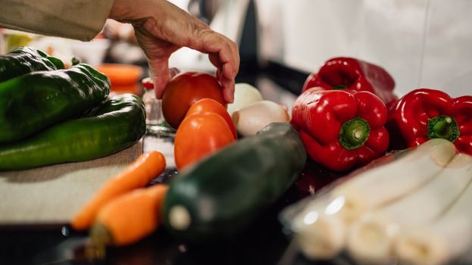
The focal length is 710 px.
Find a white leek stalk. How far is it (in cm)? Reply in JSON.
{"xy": [366, 197], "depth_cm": 53.0}
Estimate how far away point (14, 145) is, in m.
0.665
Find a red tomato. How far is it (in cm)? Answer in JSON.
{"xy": [189, 95], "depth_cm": 79.8}
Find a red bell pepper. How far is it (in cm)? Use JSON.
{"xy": [341, 126], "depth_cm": 72.7}
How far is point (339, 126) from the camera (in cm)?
72.3
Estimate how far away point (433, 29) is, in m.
0.914
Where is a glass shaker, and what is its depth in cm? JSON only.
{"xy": [154, 110], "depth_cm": 88.5}
